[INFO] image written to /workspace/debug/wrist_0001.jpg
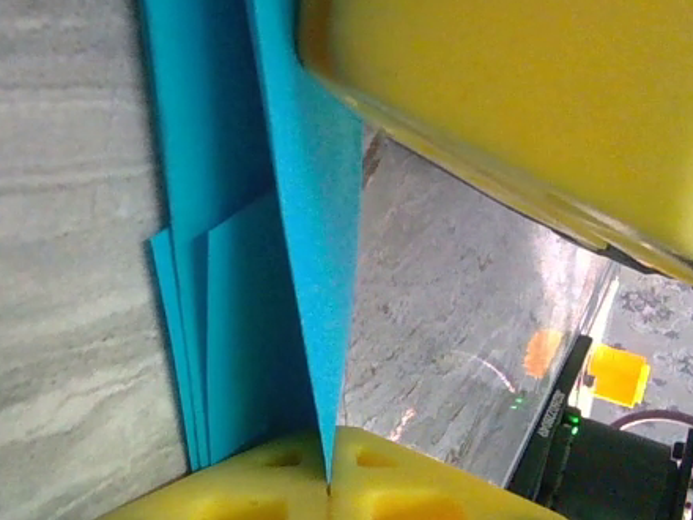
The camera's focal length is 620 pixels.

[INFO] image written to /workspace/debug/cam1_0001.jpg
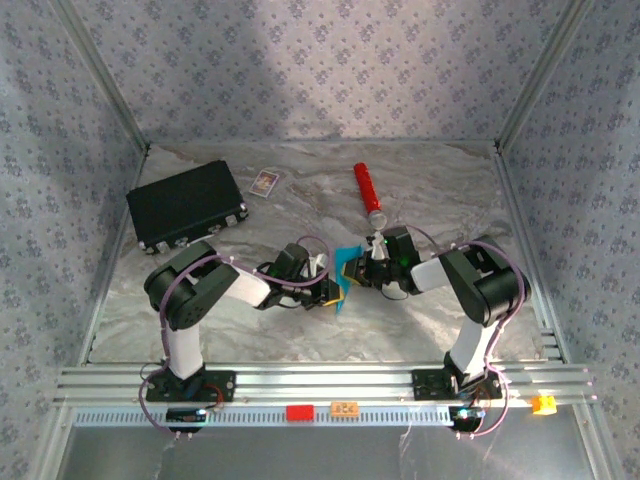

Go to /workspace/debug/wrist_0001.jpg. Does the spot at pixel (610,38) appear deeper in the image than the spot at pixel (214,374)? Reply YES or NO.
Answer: NO.
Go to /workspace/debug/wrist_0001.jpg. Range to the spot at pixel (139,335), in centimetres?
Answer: Around 6.4cm.
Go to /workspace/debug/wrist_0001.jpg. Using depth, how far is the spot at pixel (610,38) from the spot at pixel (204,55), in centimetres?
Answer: Around 3.7cm.
